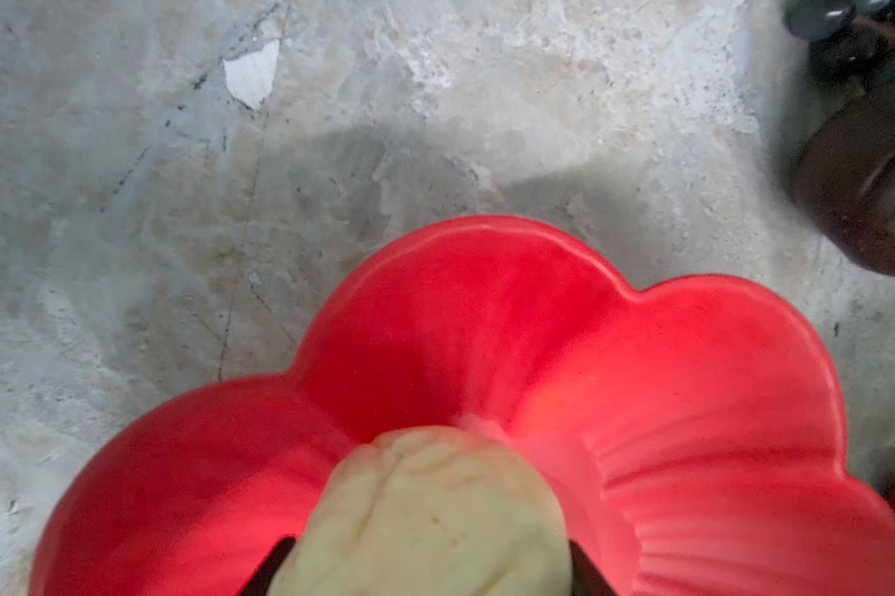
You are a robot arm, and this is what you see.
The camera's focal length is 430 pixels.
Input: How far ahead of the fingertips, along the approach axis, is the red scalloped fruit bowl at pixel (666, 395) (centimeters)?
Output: 5.3cm
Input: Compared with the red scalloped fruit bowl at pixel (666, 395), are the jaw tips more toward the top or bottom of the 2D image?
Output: bottom
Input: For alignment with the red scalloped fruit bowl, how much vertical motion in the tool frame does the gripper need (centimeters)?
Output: up 0.2cm
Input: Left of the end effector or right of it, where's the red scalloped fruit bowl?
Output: right
